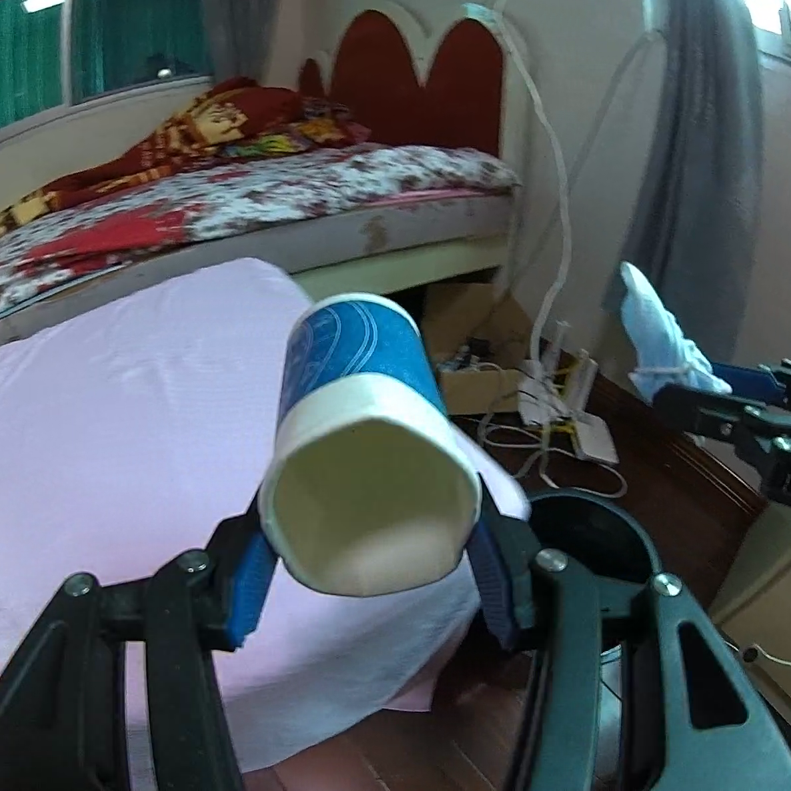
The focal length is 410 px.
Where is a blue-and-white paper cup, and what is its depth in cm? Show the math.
Position in the image: (369, 491)
Endpoints: (261, 489), (445, 413)
Apparent size = sqrt((445 - 261)^2 + (489 - 413)^2) = 199 px
Physical size ≈ 4.5 cm
Depth = focal length * physical size / apparent size = 410 * 4.5 / 199 = 9.3 cm
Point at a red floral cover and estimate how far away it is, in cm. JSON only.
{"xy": [114, 232], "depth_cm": 55.4}
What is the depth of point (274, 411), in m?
0.317
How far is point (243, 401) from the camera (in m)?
0.329
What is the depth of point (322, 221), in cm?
70.9
